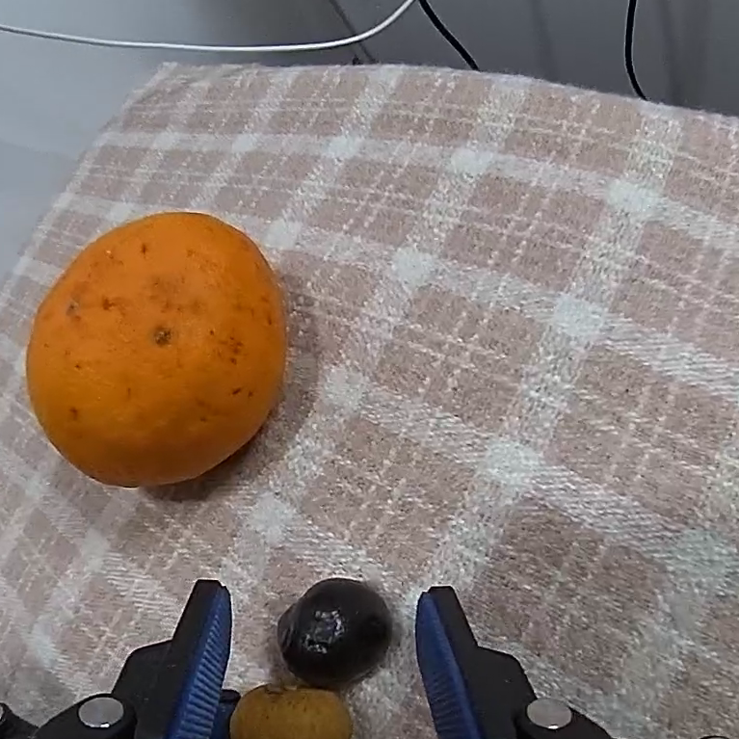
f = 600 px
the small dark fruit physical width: 2.5 centimetres
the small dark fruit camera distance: 11.5 centimetres
